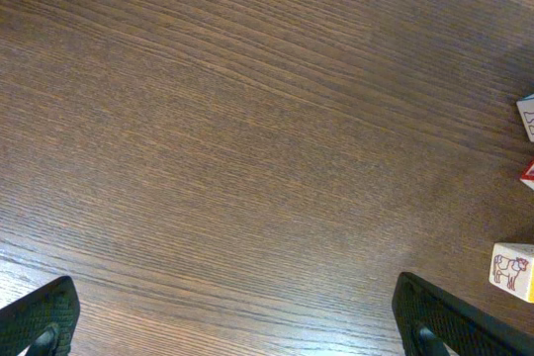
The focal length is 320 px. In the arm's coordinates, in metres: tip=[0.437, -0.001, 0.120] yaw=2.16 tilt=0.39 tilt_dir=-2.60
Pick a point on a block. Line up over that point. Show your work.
Block: at (521, 265)
Spot straight below the gripper: (233, 215)
Error right in the image ≈ 0.187 m
Error up in the image ≈ -0.029 m
Image right, in the arm's axes = (cos(yaw), sin(yaw)) = (cos(2.16), sin(2.16)) = (-0.556, 0.831)
Image up, in the arm's axes = (-sin(yaw), cos(yaw)) = (-0.831, -0.556)
Move = error right × image right + error up × image up = 0.187 × (-0.556, 0.831) + (-0.029) × (-0.831, -0.556) = (-0.080, 0.172) m
New position = tip + move = (0.437, -0.001) + (-0.080, 0.172) = (0.357, 0.171) m
Distance to move = √((-0.080)² + 0.172²) = 0.190 m
Lined up to begin with (within 0.02 m)? 0.190 ≥ 0.02, so no
